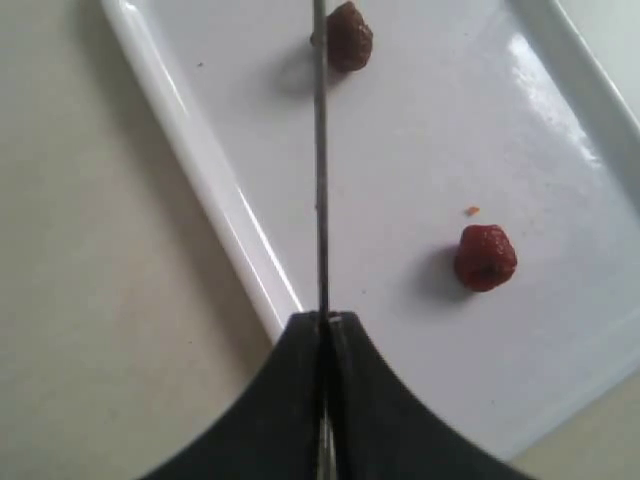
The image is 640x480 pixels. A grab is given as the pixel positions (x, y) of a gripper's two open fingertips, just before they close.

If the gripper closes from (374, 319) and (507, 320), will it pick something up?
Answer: No

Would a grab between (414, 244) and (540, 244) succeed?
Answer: Yes

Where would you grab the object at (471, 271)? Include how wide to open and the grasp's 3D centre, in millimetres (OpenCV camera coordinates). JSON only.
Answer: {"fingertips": [[431, 259], [526, 261]], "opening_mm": 41, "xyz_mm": [67, 18, 206]}

